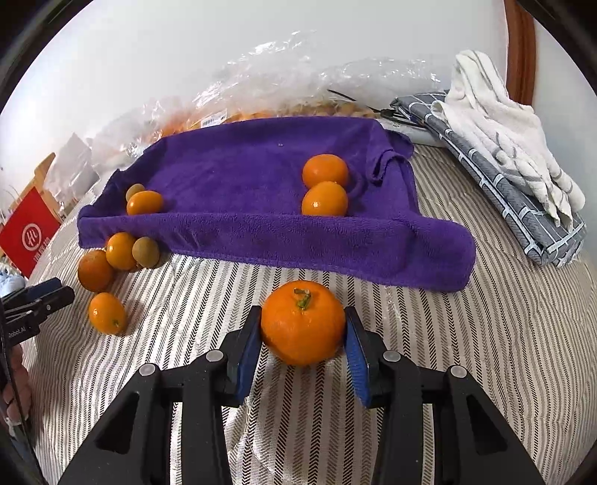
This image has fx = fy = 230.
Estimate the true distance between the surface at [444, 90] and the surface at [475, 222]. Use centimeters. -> 28.4 cm
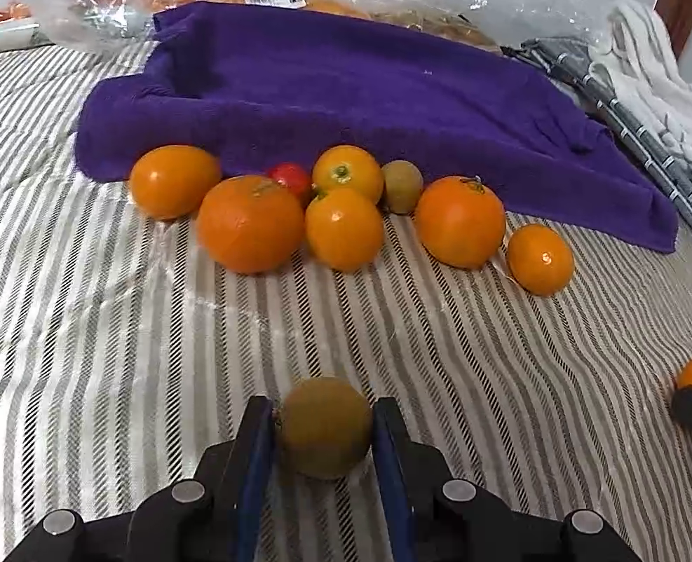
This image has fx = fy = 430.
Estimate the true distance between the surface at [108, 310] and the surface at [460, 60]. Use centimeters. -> 36.2 cm
